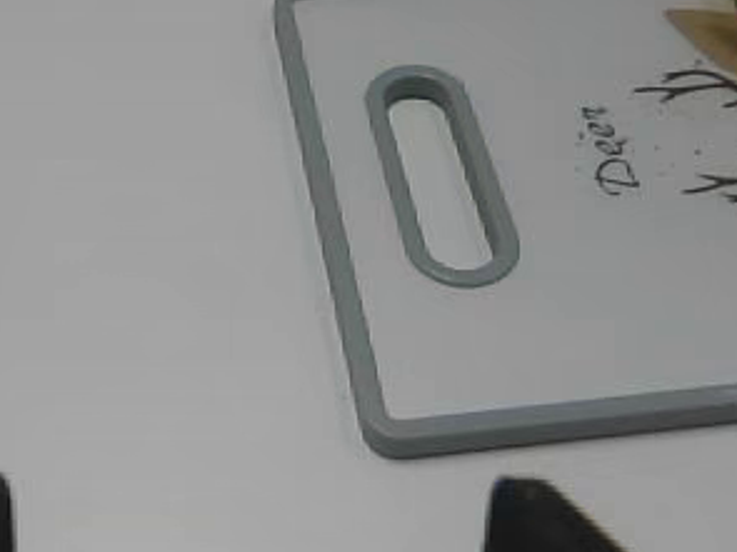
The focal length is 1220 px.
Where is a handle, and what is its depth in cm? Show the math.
Pixel: (395, 86)
Endpoints: (391, 193), (491, 160)
Size in pixels = √((491 - 391)² + (193 - 160)²) = 105 px
True size ≈ 3.9 cm
Depth = focal length × true size / size in pixels = 1220 × 3.9 / 105 = 45.3 cm
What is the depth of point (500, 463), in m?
0.379
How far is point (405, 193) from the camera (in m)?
0.441
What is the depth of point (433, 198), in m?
0.446
